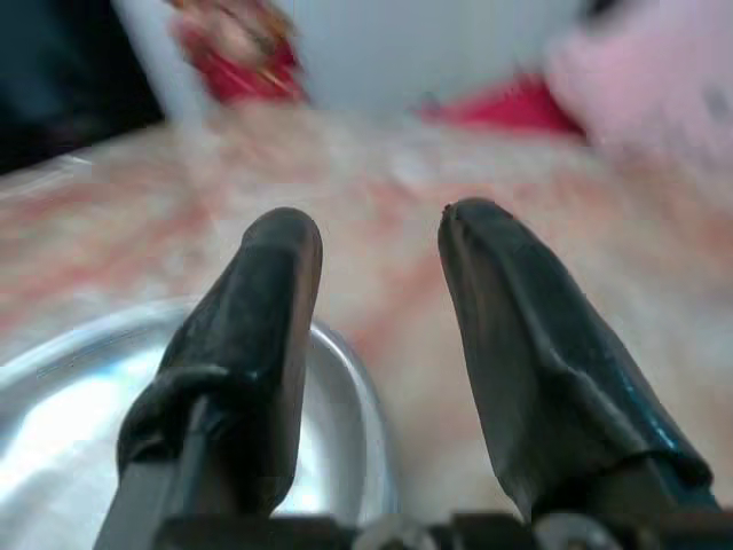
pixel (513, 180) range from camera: 37.3 cm.
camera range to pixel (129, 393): 21.3 cm.
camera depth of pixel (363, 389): 17.1 cm.
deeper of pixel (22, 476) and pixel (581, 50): Pixel (581, 50).
